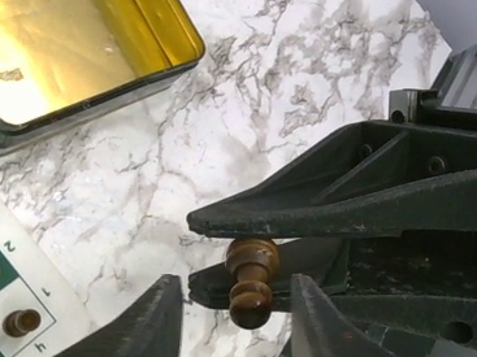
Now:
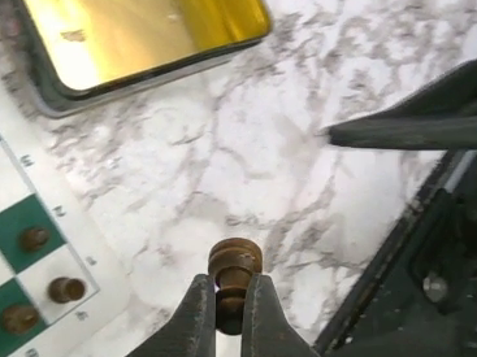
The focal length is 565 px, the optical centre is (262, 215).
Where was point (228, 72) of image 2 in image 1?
[168, 97]
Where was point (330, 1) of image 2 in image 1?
[264, 23]
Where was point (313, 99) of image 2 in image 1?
[256, 116]
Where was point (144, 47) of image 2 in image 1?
[83, 80]
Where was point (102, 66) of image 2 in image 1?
[42, 102]
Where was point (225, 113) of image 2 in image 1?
[169, 137]
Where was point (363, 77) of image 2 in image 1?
[303, 92]
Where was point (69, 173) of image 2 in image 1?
[16, 208]
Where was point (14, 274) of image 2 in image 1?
out of view
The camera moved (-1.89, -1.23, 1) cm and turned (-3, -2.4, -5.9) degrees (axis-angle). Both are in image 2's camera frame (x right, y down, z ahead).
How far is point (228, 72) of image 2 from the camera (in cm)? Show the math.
Same point in image 1: (168, 97)
Lens distortion: small
With the camera's turn undone = (168, 97) rotated by (3, 2.4, 5.9) degrees = (205, 59)
Parallax in x = 205 − 228 = -23 px
Pixels from centre = 205 − 262 = -57 px
Depth = (focal length × move right − pixels from centre × move ahead) / parallax = (565 × (-1.89) − (-57) × 1) / (-23) = (-1067.85 − (-57)) / (-23) = -1010.85 / (-23) = 44.0 cm
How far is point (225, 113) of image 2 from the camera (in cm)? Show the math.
Same point in image 1: (169, 137)
Lens distortion: small
With the camera's turn undone = (169, 137) rotated by (3, 2.4, 5.9) degrees = (202, 99)
Parallax in x = 202 − 225 = -23 px
Pixels from centre = 202 − 262 = -60 px
Depth = (focal length × move right − pixels from centre × move ahead) / parallax = (565 × (-1.89) − (-60) × 1) / (-23) = (-1067.85 − (-60)) / (-23) = -1007.85 / (-23) = 43.8 cm
